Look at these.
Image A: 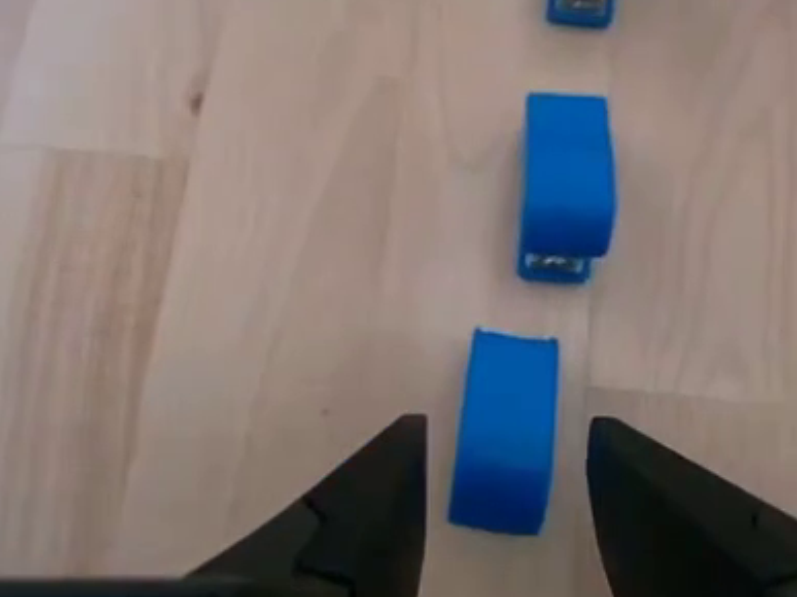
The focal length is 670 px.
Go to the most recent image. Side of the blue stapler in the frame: right.
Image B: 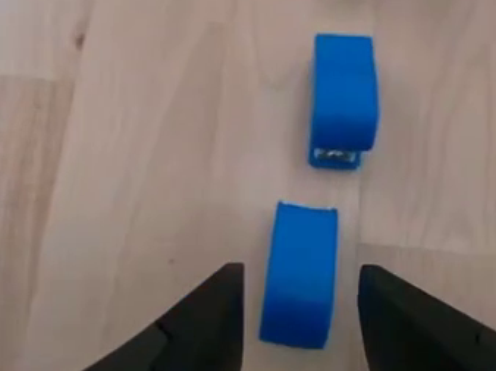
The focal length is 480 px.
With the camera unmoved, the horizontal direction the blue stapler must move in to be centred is left.
